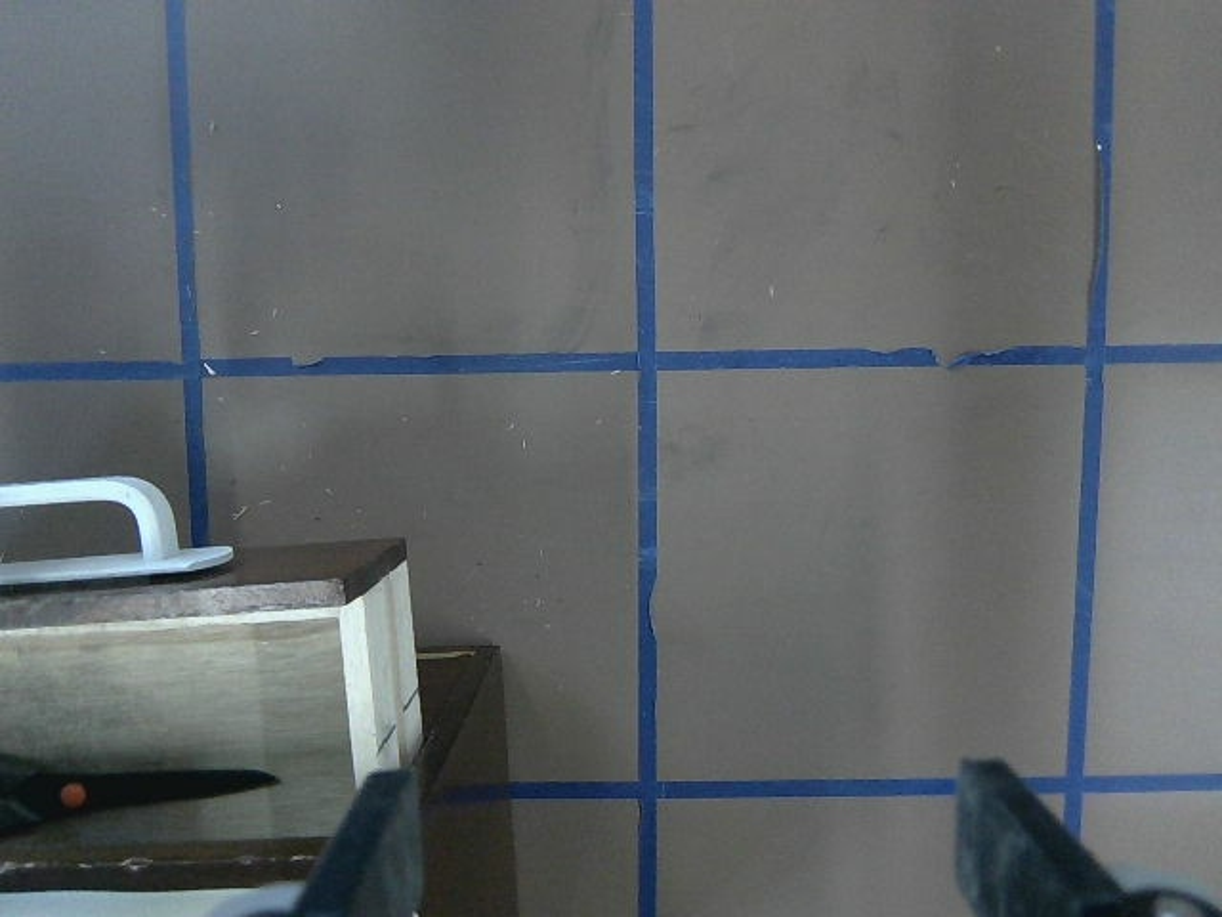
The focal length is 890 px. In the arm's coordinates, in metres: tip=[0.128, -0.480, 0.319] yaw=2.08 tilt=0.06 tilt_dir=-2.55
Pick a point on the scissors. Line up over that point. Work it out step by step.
Scissors: at (35, 793)
Going straight down, the gripper lands at: (645, 544)
Offset right in the image ≈ -0.248 m
Offset up in the image ≈ -0.078 m
Image right, in the arm's axes = (cos(yaw), sin(yaw)) = (cos(2.08), sin(2.08)) = (-0.487, 0.873)
Image up, in the arm's axes = (-sin(yaw), cos(yaw)) = (-0.873, -0.487)
Move = offset right · image right + offset up · image up = -0.248 · (-0.487, 0.873) + (-0.078) · (-0.873, -0.487) = (0.189, -0.179) m
New position = tip + move = (0.128, -0.480) + (0.189, -0.179) = (0.317, -0.659) m
Distance to move = √(0.189² + (-0.179)²) = 0.260 m
Lined up before the move (within 0.02 m)? 0.260 ≥ 0.02, so no
